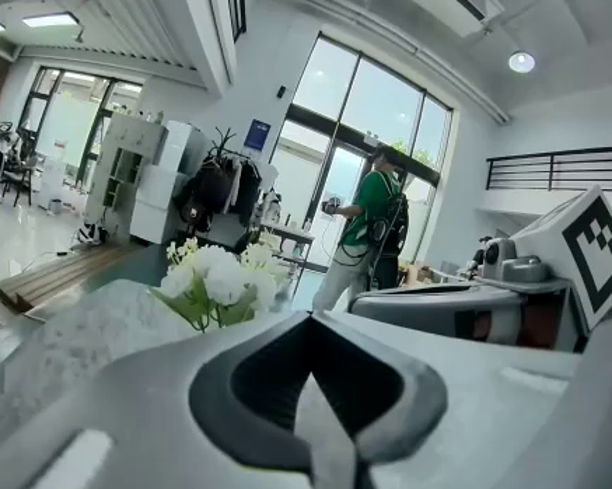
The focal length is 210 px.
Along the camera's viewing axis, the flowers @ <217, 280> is 0.2 metres out.
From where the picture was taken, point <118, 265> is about 1.8 metres away.
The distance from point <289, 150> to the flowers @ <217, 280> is 3.7 metres.
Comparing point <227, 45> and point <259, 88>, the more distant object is point <259, 88>.
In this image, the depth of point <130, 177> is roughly 2.3 metres.
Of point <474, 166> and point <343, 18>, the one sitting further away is point <474, 166>.
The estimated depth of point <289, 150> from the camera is 3.5 metres.
